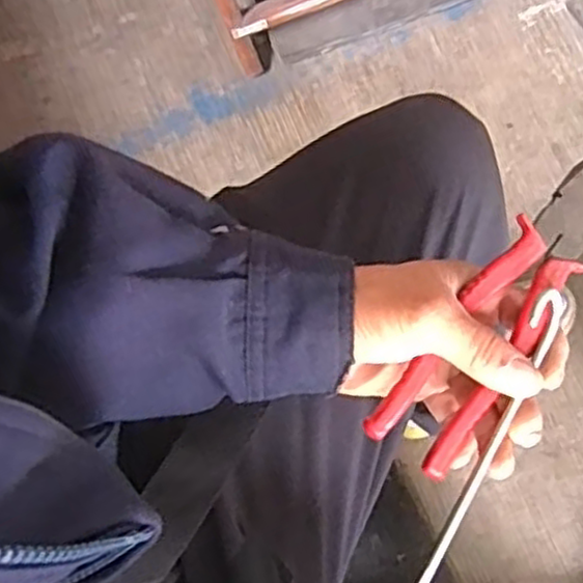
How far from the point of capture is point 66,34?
107.6cm

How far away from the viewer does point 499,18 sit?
988 millimetres

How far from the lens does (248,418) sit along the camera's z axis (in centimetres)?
40.9

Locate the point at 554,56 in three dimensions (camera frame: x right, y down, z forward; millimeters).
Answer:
(339, -303, 965)

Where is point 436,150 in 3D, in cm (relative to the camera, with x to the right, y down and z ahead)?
(8.8, -8.5, 46.3)

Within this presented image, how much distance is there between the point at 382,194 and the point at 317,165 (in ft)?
0.152

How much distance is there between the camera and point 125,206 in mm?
334

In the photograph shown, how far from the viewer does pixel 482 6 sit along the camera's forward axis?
3.258 ft

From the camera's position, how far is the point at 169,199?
0.364 metres

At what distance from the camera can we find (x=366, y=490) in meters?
0.454

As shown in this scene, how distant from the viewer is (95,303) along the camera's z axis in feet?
1.073

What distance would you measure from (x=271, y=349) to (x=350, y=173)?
15.3 cm

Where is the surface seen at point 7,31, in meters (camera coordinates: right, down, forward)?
(-0.354, -0.331, 1.091)

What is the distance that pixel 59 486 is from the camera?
0.241m

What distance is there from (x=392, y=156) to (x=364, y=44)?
59.6 centimetres

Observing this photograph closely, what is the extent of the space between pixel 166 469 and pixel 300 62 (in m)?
0.738
